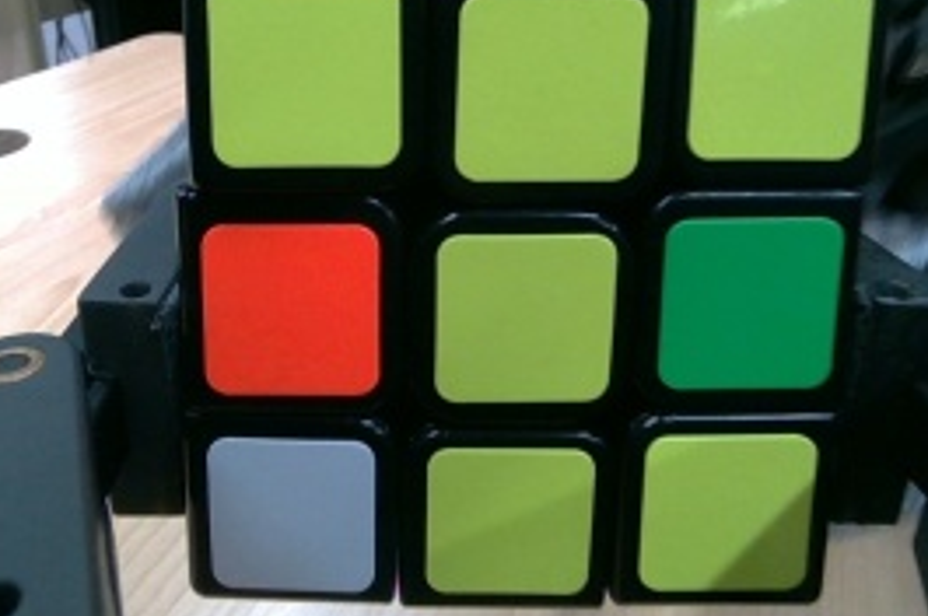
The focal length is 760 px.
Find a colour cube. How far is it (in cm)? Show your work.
Pixel: (534, 148)
Opposite edges: (182, 270), (847, 283)
Size in pixels = sqrt((847 - 182)^2 + (283 - 270)^2) = 665 px
Actual size: about 6.3 cm
Depth = focal length * actual size / size in pixels = 760 * 6.3 / 665 = 7.2 cm
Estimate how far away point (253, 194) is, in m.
0.07
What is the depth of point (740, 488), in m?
0.07
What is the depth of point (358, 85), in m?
0.07
